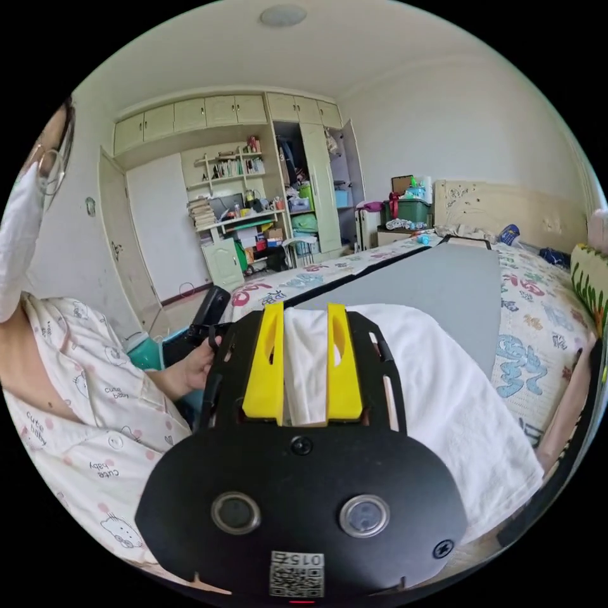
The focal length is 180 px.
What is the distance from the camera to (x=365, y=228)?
2423 millimetres

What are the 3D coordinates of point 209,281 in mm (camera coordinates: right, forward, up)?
(-1603, 2781, 460)

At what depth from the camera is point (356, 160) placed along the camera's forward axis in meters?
2.396

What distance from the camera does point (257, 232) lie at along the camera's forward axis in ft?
8.809

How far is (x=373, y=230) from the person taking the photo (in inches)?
93.81

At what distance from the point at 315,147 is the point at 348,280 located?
2913 mm

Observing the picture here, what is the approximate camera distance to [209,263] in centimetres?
217.7

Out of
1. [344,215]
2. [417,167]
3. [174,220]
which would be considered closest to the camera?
[417,167]

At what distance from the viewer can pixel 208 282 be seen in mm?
2783

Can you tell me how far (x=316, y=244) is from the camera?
294.5 centimetres

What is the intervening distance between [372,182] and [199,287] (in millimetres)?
3362

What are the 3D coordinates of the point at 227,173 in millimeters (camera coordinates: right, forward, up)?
(-1201, 2189, 2111)

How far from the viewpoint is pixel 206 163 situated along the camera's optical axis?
1977 mm

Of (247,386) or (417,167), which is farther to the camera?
(417,167)

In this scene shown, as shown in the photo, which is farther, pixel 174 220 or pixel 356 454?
pixel 174 220

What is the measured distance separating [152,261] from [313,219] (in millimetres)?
2694

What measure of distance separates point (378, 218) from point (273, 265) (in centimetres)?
178.4

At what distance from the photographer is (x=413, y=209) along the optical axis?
1.769 metres

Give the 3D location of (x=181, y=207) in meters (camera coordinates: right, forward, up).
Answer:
(-1.909, 2.140, 1.567)

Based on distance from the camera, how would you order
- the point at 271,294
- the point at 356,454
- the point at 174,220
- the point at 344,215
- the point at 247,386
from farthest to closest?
the point at 344,215
the point at 174,220
the point at 271,294
the point at 247,386
the point at 356,454

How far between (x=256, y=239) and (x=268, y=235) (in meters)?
0.239

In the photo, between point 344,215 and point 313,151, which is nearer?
point 313,151

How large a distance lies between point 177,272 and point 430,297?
322.9 cm
